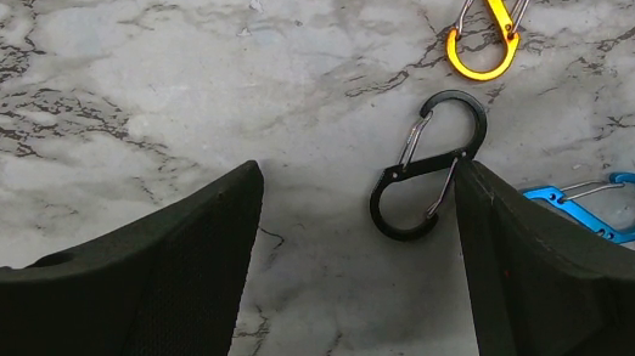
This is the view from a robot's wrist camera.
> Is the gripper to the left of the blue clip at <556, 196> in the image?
yes
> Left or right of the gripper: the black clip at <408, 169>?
right
